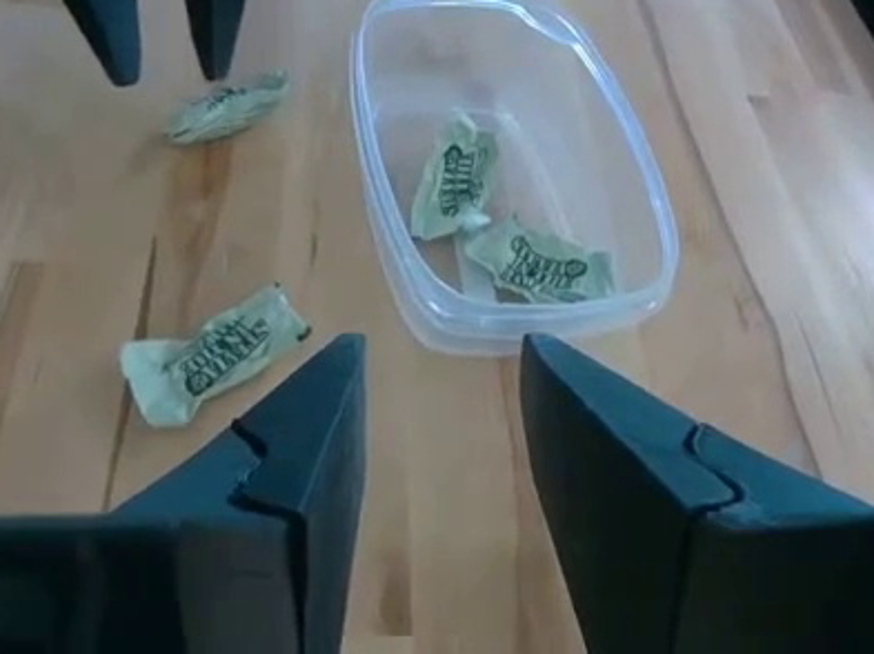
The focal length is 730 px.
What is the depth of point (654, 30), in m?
0.369
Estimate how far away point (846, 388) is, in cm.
26.5
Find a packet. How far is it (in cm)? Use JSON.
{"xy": [181, 372], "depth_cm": 22.0}
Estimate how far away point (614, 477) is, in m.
0.075
